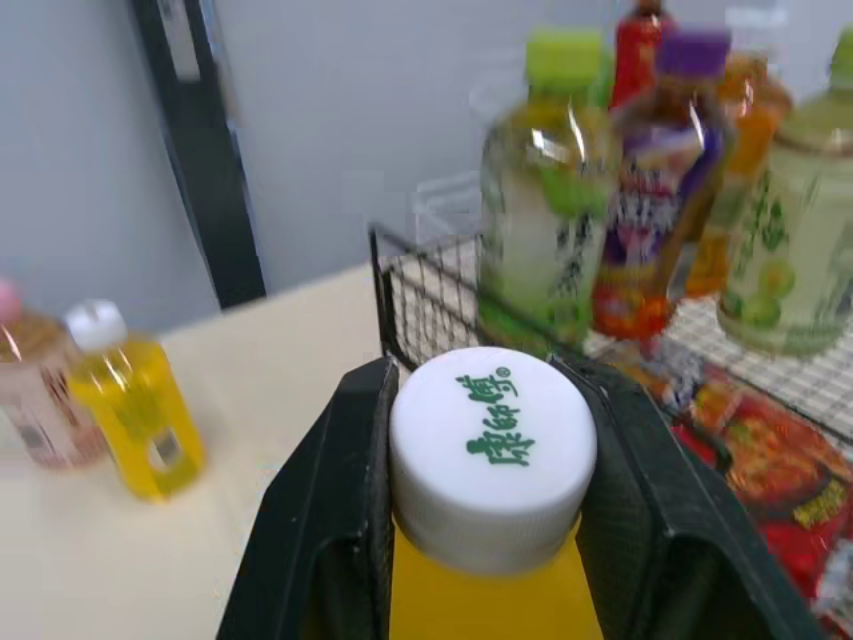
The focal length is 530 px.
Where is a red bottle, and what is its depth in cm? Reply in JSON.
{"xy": [637, 34], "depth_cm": 52.8}
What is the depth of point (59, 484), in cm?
40.6
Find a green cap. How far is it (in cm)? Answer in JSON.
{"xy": [564, 56], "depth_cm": 20.5}
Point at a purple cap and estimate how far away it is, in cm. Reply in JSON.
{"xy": [688, 52], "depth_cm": 22.5}
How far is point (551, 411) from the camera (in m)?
0.080
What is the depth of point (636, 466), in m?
0.064
